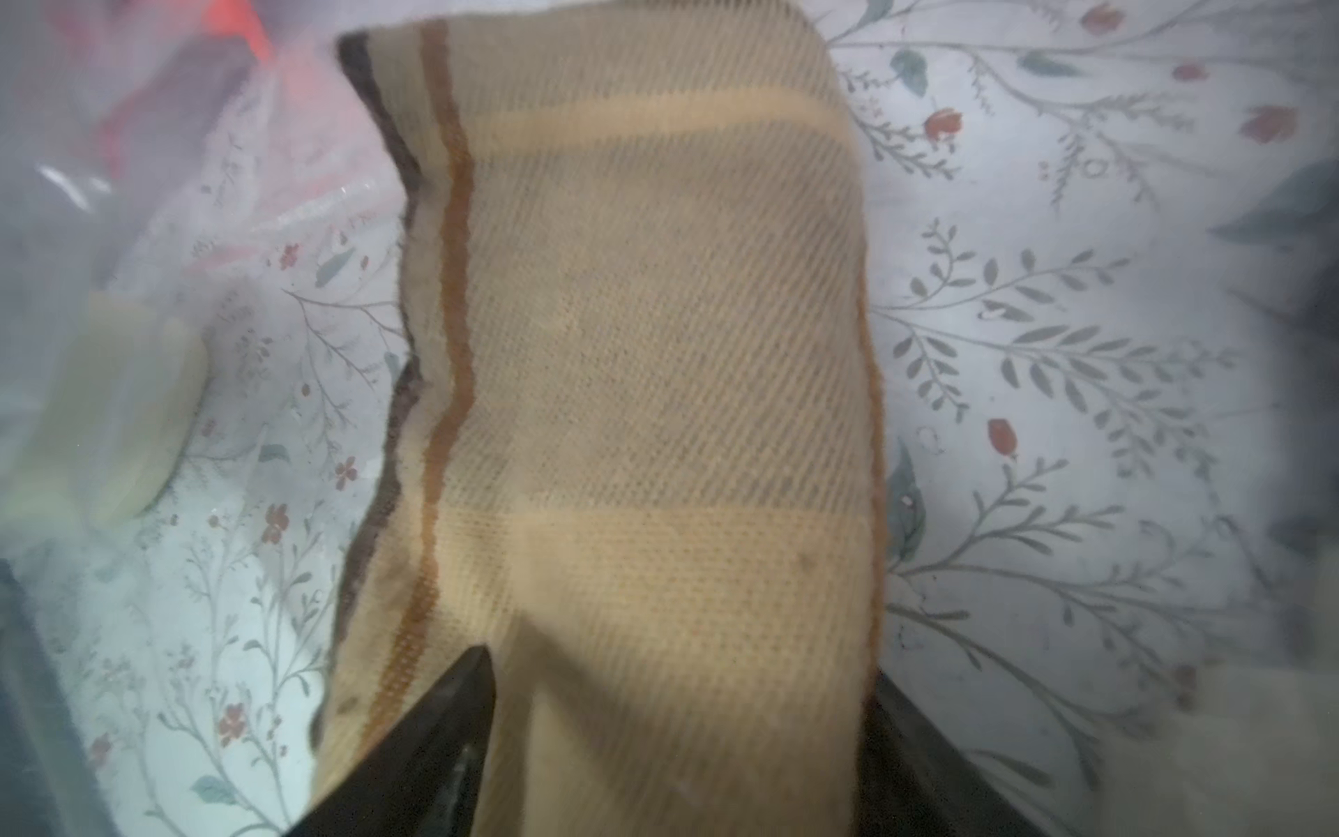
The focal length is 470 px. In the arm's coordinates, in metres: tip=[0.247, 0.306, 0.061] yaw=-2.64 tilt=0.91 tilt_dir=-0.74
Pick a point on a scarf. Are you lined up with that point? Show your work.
Scarf: pixel (639, 362)
Spot straight below the gripper: (665, 679)
Offset right in the image ≈ 0.003 m
Offset up in the image ≈ 0.057 m
Image right, in the arm's axes = (cos(yaw), sin(yaw)) = (cos(-2.64), sin(-2.64)) = (-0.877, -0.481)
Image up, in the arm's axes = (-sin(yaw), cos(yaw)) = (0.481, -0.877)
Move = offset right × image right + offset up × image up = 0.003 × (-0.877, -0.481) + 0.057 × (0.481, -0.877) = (0.025, -0.051) m
Target = tip + move = (0.247, 0.306) + (0.025, -0.051) = (0.272, 0.255) m
Length of the move = √(0.025² + (-0.051)²) = 0.057 m
Lined up (within 0.02 m)? 0.057 ≥ 0.02, so no
